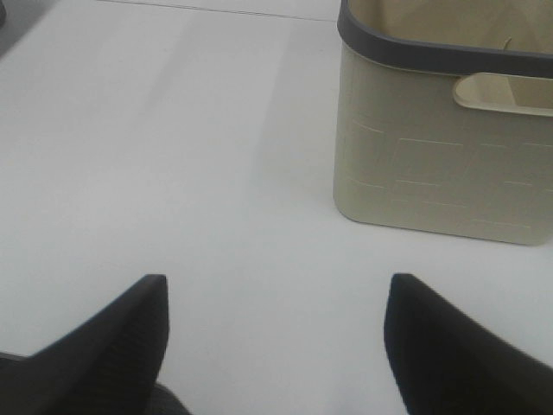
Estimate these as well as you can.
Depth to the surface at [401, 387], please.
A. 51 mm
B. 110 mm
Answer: B.
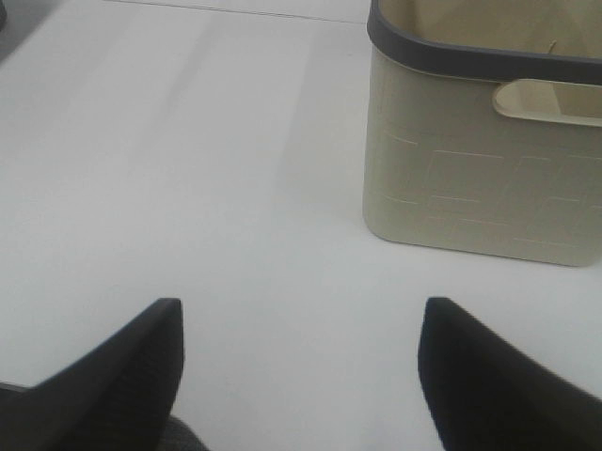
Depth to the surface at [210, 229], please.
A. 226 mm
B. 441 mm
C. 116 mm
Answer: B.
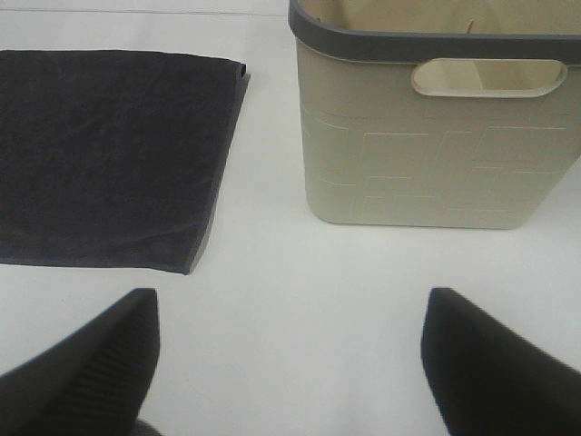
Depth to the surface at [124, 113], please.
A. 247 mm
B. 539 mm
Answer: B.
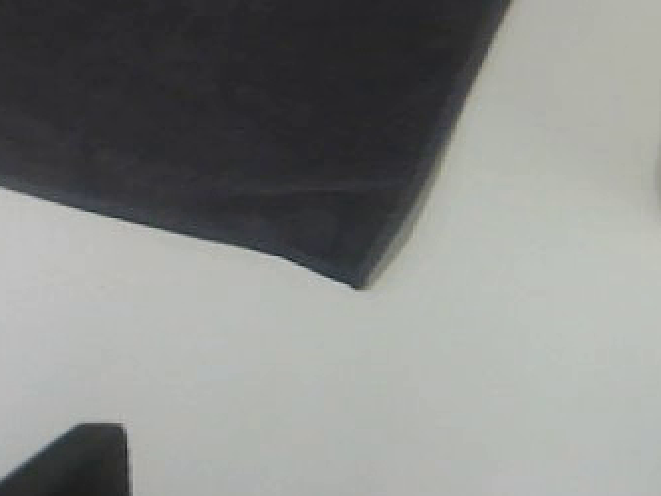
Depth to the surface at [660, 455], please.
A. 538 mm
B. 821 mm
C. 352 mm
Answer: C.
